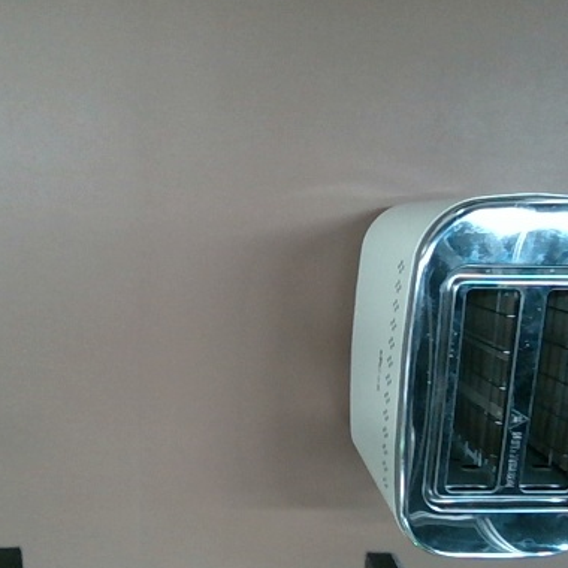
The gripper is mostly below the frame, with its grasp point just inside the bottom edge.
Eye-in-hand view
L/R offset from the jaws to the toaster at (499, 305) (centimeters; count left as positive):
-18.6
forward gap from the jaw tips along the gripper's pointing direction to the toaster (centimeters):
22.3
